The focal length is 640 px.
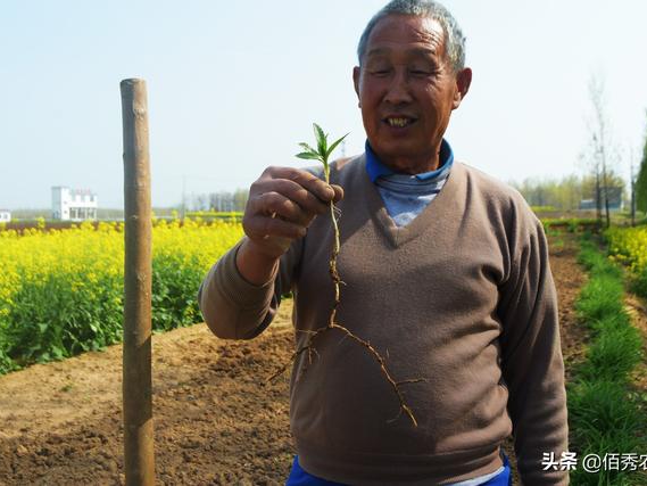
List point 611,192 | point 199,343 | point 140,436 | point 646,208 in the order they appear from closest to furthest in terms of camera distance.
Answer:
point 140,436
point 199,343
point 646,208
point 611,192

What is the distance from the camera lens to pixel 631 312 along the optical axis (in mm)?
7090

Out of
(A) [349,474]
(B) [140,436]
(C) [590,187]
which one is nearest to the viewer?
(A) [349,474]

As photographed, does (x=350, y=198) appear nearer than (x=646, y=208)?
Yes

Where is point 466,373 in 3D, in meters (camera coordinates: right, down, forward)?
(0.33, 0.30, 1.49)

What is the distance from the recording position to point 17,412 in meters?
4.54

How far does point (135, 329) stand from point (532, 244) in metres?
1.36

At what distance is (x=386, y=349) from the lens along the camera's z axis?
1432 mm

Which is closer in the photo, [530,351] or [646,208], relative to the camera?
[530,351]

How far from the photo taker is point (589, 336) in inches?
228

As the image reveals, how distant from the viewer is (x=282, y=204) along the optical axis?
127 centimetres

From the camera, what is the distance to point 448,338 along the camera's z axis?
1469 mm

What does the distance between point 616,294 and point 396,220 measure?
20.0 ft

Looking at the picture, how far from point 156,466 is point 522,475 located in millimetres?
2334

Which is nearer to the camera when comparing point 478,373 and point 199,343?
point 478,373

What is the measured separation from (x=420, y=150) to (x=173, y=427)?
308 centimetres

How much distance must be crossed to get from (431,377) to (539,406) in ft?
1.33

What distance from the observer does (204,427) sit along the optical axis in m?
4.04

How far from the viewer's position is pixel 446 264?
1472 millimetres

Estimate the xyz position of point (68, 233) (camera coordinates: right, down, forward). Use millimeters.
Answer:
(-3854, -138, 9759)

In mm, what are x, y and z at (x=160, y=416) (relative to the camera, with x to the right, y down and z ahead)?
(-1072, 1140, 4251)

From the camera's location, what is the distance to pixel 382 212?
1526 mm

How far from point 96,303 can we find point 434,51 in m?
5.61
